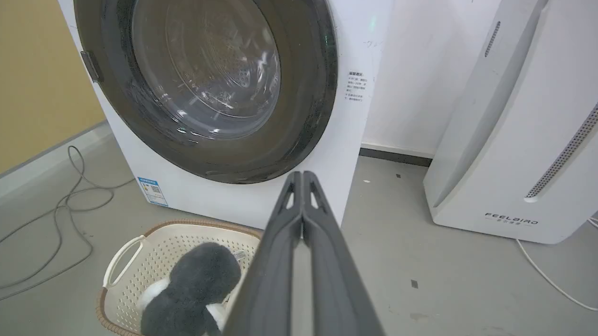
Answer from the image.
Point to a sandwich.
not visible
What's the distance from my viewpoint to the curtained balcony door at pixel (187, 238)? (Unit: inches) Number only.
can't see any curtained balcony door
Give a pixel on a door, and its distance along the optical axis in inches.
(323, 91), 14.0 in
